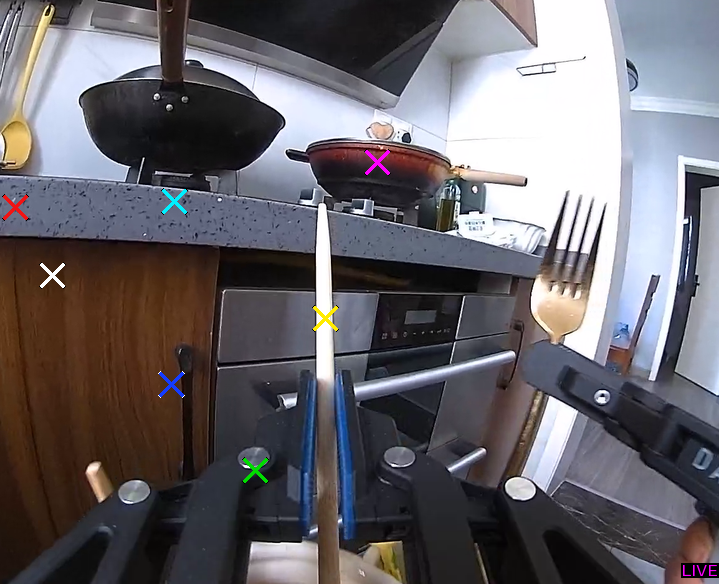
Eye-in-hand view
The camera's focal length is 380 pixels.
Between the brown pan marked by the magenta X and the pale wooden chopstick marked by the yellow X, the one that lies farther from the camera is the brown pan.
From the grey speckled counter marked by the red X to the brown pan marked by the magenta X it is 62.2cm.
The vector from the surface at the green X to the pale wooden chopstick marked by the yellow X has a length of 8.1cm.
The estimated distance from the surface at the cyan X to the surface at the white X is 11.8cm.
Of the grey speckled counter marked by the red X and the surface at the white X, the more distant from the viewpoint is the surface at the white X.
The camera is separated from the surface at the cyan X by 26.4cm.
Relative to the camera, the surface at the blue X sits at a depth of 31.6cm.
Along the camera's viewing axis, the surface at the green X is 7.1cm out.
